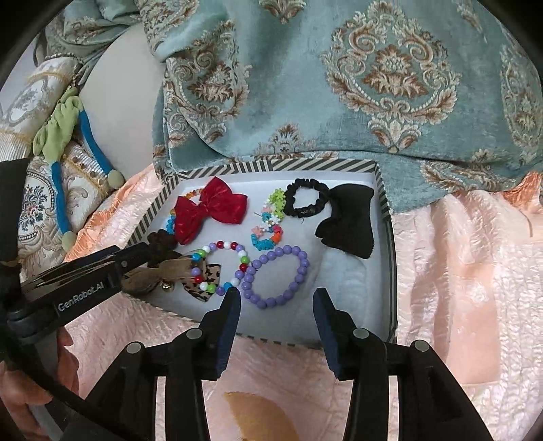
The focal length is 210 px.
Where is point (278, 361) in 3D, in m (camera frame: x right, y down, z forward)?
(0.004, 0.102, 0.157)

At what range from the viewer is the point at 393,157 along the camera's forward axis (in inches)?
10.10

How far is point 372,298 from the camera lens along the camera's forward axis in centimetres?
16.8

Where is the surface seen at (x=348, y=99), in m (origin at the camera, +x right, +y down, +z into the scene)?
(0.106, -0.200, 0.234)

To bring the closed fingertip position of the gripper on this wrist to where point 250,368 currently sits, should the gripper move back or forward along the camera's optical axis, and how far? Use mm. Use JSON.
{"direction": "forward", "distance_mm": 27}

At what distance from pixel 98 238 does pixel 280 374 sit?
0.459 metres

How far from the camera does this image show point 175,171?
363mm

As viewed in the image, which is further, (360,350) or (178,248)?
(178,248)

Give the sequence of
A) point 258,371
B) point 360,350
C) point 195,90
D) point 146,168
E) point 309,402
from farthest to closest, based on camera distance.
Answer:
point 146,168, point 195,90, point 258,371, point 309,402, point 360,350

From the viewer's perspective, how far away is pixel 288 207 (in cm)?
25.6

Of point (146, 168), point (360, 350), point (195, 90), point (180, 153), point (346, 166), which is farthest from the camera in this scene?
point (146, 168)

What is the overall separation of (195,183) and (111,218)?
23.5 centimetres

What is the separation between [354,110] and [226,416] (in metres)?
0.385

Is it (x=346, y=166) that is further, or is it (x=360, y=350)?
(x=346, y=166)

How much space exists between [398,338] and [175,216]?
0.306 metres

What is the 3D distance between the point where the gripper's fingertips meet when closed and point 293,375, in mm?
78

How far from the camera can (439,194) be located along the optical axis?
200 mm

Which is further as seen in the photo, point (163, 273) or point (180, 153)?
point (180, 153)

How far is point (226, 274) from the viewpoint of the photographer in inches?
8.82

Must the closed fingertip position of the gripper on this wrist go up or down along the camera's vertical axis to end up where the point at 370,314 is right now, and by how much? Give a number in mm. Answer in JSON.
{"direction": "down", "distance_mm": 28}

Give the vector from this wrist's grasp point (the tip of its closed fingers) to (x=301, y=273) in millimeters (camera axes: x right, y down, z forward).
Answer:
(26, -5, 72)

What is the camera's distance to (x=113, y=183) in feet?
1.878

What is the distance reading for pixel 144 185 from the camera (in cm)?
41.8

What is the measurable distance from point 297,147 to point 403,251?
0.700 ft

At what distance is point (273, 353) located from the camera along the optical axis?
6.38 inches

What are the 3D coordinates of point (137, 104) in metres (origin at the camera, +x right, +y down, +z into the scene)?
(-0.359, -0.360, 0.375)

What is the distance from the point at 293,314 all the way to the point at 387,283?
0.288 ft
